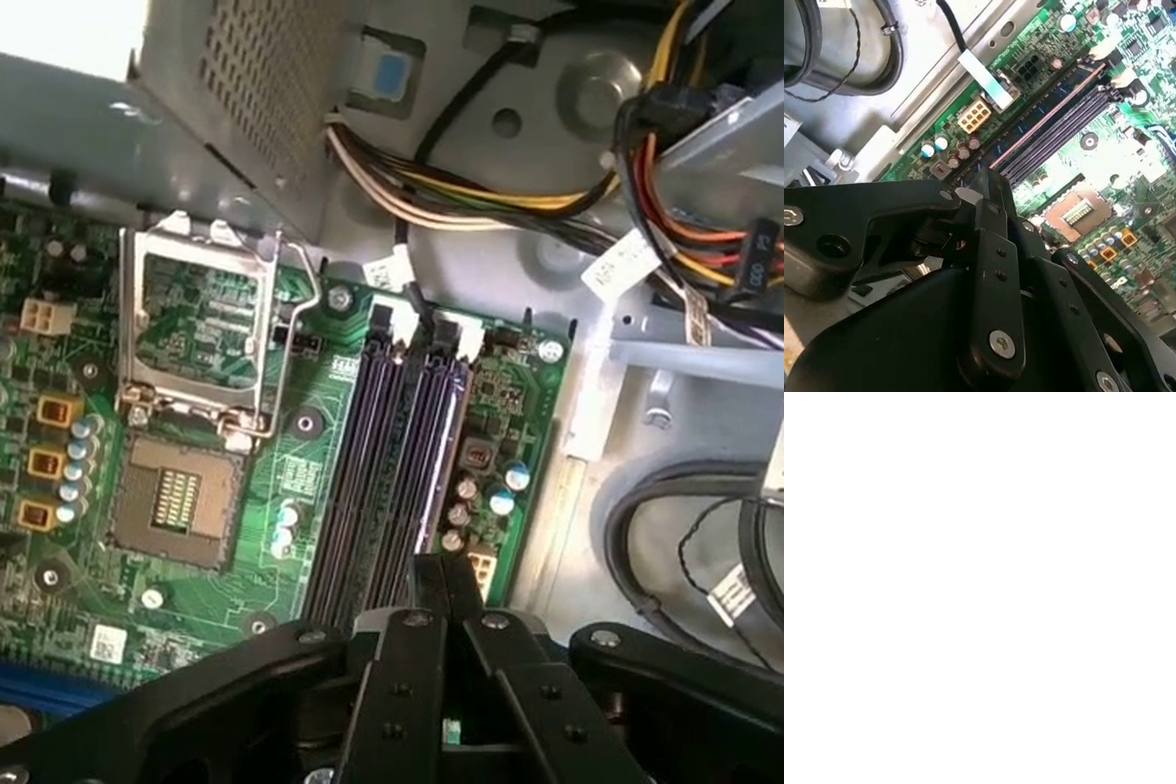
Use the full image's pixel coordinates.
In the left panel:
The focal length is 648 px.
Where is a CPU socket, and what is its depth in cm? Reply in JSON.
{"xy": [192, 492], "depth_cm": 22.2}
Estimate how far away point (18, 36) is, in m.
0.07
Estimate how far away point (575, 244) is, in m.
0.21
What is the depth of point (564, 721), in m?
0.08
